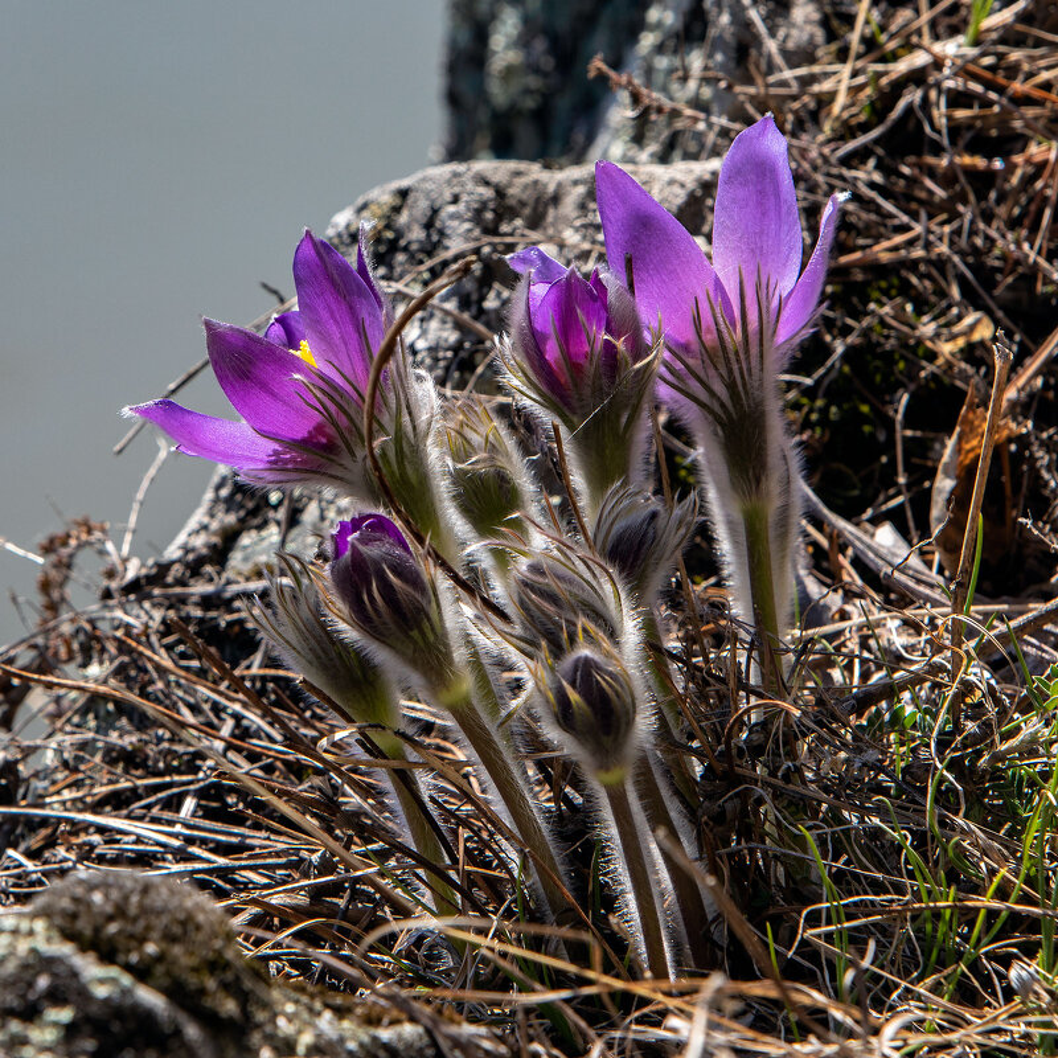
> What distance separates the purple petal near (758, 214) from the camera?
28.6 centimetres
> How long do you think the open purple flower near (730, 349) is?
10.9 centimetres
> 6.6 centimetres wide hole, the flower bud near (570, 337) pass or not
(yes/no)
Yes
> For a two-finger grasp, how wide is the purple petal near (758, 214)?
1.6 centimetres
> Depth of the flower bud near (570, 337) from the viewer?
28.5 centimetres
